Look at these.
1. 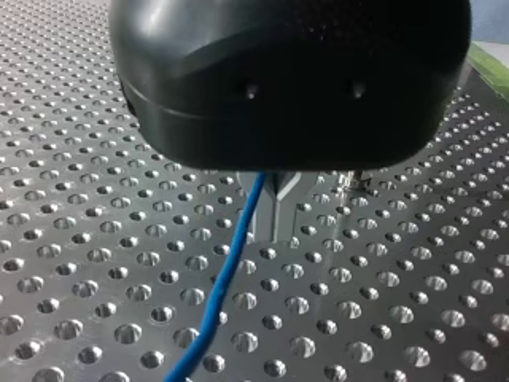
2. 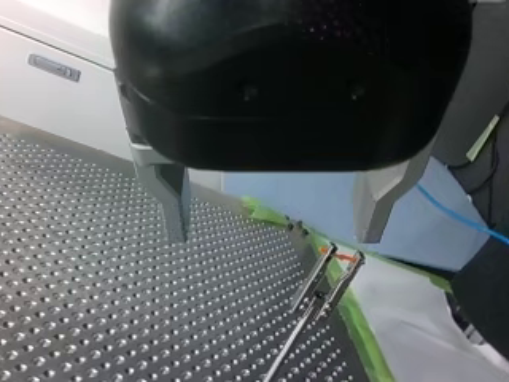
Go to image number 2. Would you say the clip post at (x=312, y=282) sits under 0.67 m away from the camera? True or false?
True.
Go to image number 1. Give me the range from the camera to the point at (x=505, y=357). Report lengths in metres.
0.174
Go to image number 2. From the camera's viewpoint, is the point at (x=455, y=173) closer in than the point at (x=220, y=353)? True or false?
False.
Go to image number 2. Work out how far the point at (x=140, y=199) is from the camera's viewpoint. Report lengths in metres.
0.672
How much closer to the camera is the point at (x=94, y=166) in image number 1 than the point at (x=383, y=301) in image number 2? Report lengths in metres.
0.489
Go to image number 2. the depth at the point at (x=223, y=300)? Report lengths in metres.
0.539
